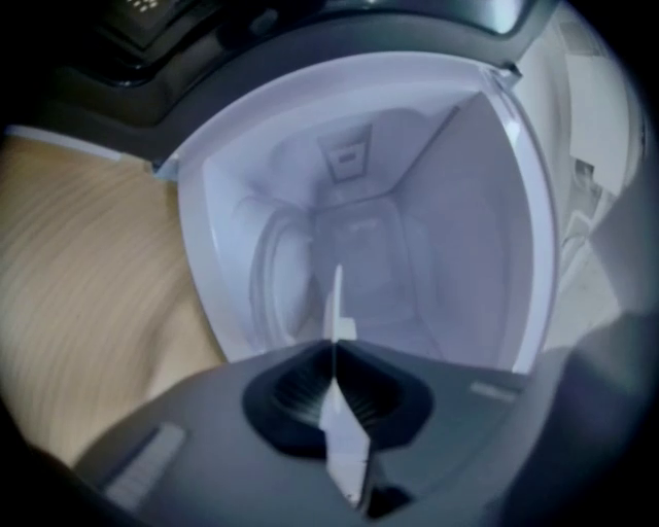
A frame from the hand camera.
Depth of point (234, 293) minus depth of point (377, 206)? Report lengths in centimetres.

Around -20.5 centimeters.

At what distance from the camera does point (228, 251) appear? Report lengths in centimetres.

Around 8.5 centimeters.

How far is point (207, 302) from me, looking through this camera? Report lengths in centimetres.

Around 8.3 centimeters.

